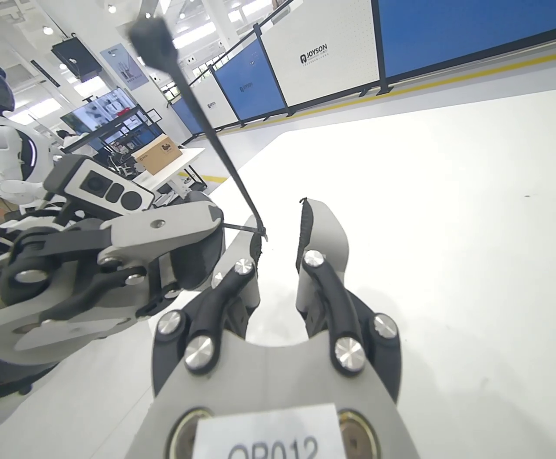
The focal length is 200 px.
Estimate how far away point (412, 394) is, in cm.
13.4
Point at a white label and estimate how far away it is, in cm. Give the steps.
Position in the image: (304, 432)
Edges: (196, 431), (339, 431)
Size in the image = 339 - 196 = 143 px
Physical size ≈ 3.3 cm
Distance from the camera = focal length × physical size / size in the image = 200 × 3.3 / 143 = 4.6 cm
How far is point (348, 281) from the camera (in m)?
0.21
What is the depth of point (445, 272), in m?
0.18
